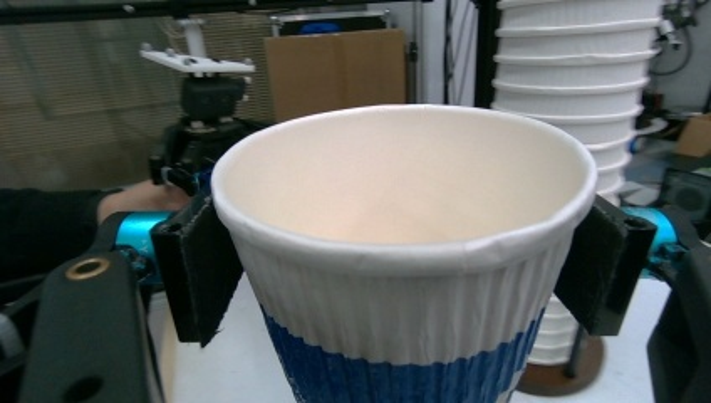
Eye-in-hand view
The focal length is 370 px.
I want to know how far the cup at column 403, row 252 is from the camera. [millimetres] about 48 millimetres
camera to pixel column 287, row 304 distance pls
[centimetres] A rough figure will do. about 6 centimetres
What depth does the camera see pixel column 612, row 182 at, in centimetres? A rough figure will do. about 21 centimetres
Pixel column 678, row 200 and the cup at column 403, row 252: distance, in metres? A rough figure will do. about 1.71 metres
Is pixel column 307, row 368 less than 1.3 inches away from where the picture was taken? nope
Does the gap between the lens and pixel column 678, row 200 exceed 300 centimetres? nope
